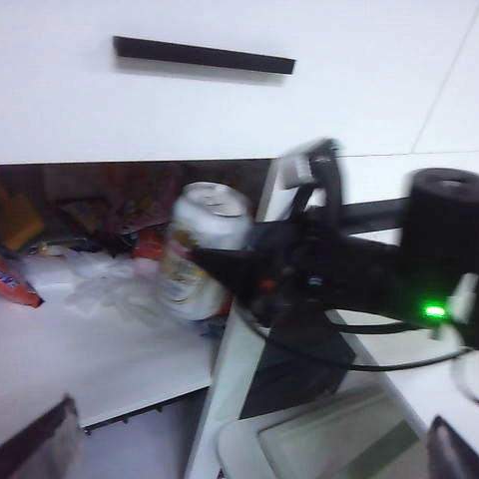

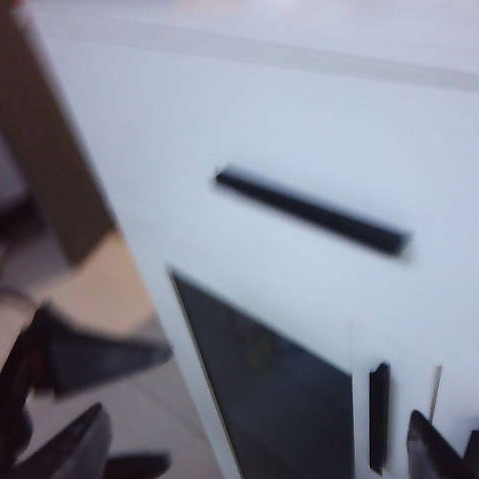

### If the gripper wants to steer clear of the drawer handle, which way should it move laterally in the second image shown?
left

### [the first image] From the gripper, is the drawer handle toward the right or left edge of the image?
left

